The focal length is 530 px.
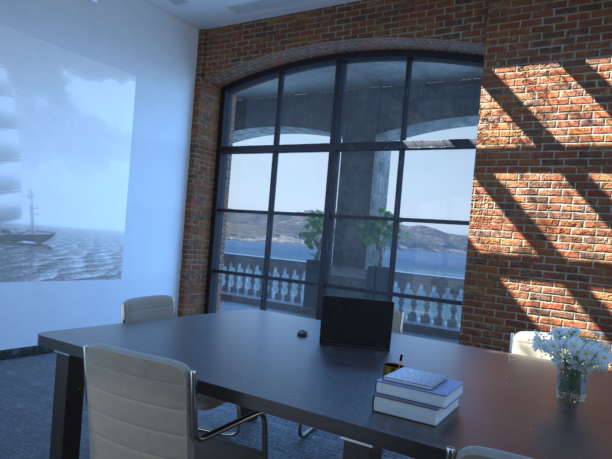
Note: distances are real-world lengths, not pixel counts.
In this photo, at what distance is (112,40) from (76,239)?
2.22m

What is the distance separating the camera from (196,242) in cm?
705

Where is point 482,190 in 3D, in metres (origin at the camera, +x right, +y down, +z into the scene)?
(1.65, -0.56, 4.95)

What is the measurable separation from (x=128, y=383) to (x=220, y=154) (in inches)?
219

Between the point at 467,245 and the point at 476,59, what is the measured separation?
1.90 metres

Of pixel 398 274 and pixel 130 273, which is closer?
pixel 398 274

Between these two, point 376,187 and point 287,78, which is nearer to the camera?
point 376,187

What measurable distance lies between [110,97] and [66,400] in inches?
164

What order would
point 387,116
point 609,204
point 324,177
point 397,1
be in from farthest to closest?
point 324,177, point 387,116, point 397,1, point 609,204

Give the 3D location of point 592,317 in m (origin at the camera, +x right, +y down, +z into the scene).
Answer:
(2.41, 0.56, 4.45)

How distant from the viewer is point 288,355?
102 inches

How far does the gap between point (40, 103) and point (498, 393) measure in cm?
496

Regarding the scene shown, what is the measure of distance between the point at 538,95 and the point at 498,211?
1.08 m

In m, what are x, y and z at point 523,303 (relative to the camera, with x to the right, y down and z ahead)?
(1.95, 0.48, 4.73)

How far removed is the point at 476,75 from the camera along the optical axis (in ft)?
18.0

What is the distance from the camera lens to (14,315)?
5139mm

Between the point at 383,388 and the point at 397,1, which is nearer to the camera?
the point at 383,388

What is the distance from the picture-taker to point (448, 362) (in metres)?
2.75

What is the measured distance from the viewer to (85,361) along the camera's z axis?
2.09m

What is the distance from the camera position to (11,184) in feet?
16.5

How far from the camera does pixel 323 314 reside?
292cm

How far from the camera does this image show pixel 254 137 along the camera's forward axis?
699cm

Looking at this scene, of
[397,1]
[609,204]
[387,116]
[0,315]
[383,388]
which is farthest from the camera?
[387,116]
